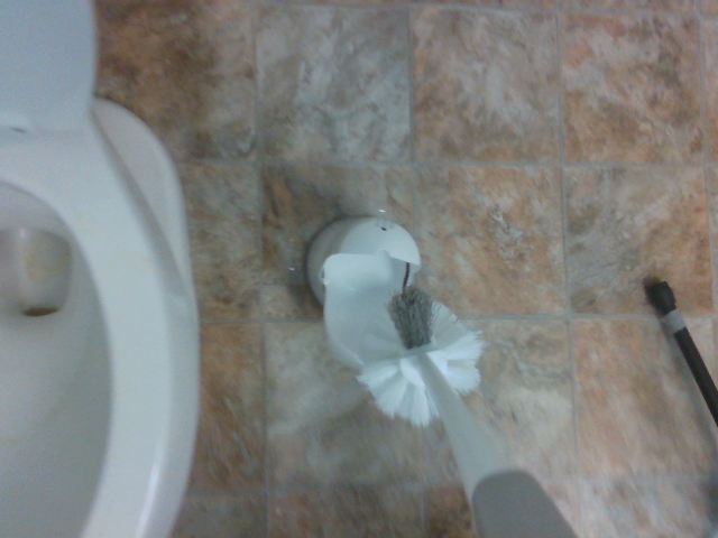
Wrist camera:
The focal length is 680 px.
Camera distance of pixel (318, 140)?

That's 871 millimeters.

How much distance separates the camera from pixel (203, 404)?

Pixel (203, 404) sits about 839 millimeters away.

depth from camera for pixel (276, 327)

I'd say 853 millimeters.

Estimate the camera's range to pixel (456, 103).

The camera is 890 millimeters from pixel (456, 103).

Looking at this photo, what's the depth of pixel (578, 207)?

The camera is 901 millimeters from pixel (578, 207).

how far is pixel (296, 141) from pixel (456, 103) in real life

Roughly 214 millimeters in a straight line.

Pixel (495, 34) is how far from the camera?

Close to 898 millimeters.

